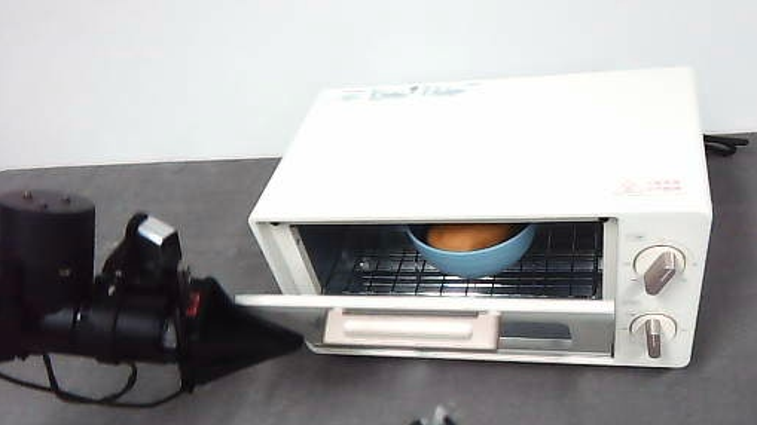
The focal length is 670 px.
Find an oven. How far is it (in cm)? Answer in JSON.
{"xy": [500, 130], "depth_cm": 57.9}
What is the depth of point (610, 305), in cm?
55.2
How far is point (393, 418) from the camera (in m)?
0.633
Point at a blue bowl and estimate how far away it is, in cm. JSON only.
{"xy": [473, 256], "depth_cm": 56.6}
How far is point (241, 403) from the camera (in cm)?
67.1
